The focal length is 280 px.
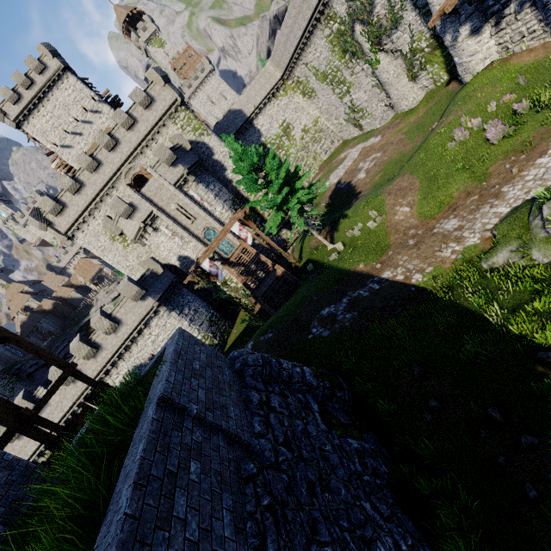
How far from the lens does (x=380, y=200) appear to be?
19734mm

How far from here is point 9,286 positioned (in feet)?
224

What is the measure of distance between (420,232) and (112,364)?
28.9 meters

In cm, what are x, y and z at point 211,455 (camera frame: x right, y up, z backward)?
(-103, -291, -444)

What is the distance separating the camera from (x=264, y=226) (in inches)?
1329

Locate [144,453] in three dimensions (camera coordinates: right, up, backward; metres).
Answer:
(-1.72, -2.33, -3.61)

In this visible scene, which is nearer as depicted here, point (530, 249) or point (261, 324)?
point (530, 249)

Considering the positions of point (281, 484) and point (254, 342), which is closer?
point (281, 484)

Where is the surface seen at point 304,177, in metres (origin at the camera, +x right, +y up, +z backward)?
(2.02, 6.85, -19.31)

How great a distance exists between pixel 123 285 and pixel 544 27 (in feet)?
113

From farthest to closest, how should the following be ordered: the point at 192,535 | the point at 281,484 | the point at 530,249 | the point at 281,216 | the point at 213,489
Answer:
the point at 281,216 > the point at 530,249 > the point at 281,484 > the point at 213,489 > the point at 192,535

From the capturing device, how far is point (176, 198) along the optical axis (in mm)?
29531

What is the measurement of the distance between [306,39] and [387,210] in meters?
27.5

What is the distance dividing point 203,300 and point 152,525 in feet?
102

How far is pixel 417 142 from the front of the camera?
23.7 meters

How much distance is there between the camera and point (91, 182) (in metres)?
30.1

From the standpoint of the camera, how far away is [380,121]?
117 ft

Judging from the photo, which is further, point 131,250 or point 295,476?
point 131,250

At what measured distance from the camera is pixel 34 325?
59906 mm

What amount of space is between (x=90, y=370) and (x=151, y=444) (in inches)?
1107

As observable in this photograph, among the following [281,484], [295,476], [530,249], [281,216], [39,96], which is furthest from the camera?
[39,96]

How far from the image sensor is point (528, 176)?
1206cm

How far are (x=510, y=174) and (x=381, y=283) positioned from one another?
7.71 metres
